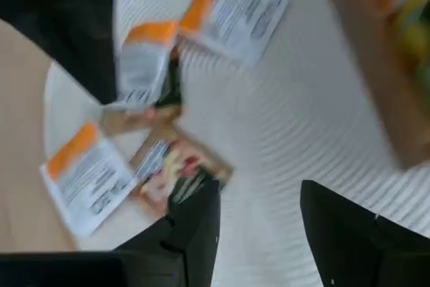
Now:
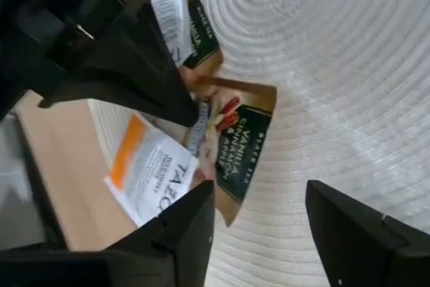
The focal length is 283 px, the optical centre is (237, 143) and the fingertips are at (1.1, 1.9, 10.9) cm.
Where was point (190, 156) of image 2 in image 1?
[132, 176]
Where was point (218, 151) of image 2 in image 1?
[173, 191]
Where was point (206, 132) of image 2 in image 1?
[163, 169]
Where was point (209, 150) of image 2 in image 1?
[163, 184]
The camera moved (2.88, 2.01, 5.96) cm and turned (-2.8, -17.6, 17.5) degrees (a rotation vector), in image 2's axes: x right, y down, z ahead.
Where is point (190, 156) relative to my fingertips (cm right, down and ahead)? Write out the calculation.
Match in image 1: (132, 176)
Lens distortion: small
Corrected for the turn = (132, 176) rotated by (2.8, 17.6, -17.5) degrees = (234, 176)
Parallax in x = 234 - 190 = 44 px
Pixels from centre = 234 - 237 = -3 px
Depth = (focal length × move right - pixels from centre × move ahead) / parallax = (283 × 2.88 - (-3) × 5.96) / 44 = (815.04 - (-17.88)) / 44 = 832.92 / 44 = 18.9 cm
Right of the camera = (x - centre x) × depth / focal length = (190 - 237) × 18.9 / 283 = -3.1 cm
Down from the camera = (y - centre y) × depth / focal length = (156 - 143) × 18.9 / 283 = 0.9 cm
Offset = (right, down, depth) - fingertips = (-3.1, 0.9, 18.9) - (1.1, 1.9, 10.9) = (-4.2, -1.0, 8.0) cm
Between the fingers? no
